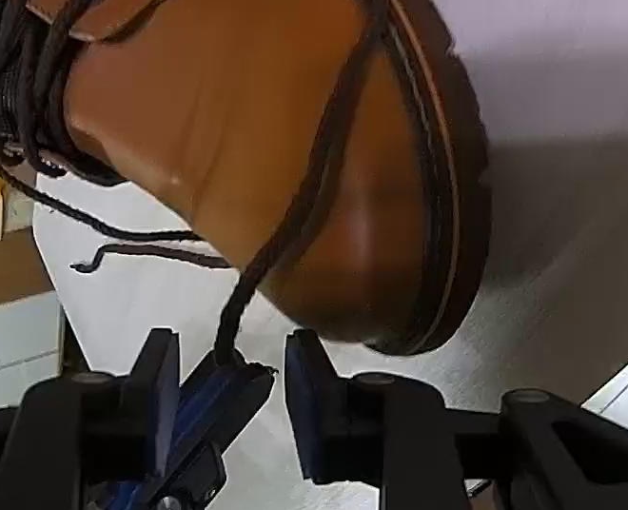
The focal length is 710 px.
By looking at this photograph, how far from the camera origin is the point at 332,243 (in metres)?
0.19

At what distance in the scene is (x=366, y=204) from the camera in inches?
7.27

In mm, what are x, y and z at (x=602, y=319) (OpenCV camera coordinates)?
(79, 18, 180)

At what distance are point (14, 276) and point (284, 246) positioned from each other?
7.950ft

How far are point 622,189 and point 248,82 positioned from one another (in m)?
0.10

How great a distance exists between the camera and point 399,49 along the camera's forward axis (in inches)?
7.38

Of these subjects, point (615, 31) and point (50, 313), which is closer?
point (615, 31)

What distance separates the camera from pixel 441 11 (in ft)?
0.64

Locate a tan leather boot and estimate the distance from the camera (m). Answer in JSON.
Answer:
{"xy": [253, 72], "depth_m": 0.191}

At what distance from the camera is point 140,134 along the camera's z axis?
0.671 feet

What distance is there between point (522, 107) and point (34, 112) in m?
0.15

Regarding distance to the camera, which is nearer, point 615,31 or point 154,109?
point 615,31

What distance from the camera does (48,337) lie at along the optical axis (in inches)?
99.64

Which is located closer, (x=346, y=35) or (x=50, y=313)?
(x=346, y=35)

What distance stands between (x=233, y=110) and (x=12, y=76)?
0.263 feet

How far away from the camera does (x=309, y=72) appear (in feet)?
0.61

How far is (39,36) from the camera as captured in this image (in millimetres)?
206

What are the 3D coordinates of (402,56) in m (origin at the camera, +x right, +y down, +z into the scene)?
(0.025, -0.054, 0.187)
